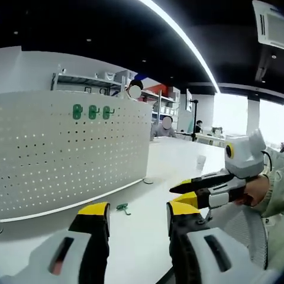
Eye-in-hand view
Looking at the white perforated mounting plate at [58, 154] and the white table at [140, 243], what sits nearer the lens is the white table.
The scene depth at the loose green hook at [122, 207] is 38.1 centimeters.
From the surface at [116, 90] to the loose green hook at [122, 207] it is 333.8 centimeters.
The camera's distance to the surface at [96, 77] comes out to 218.6 centimeters.
In camera coordinates, the surface at [144, 247] has a depth of 23.4 centimeters.
Seen from the camera, of the surface at [49, 162] and the surface at [116, 90] the further one is the surface at [116, 90].
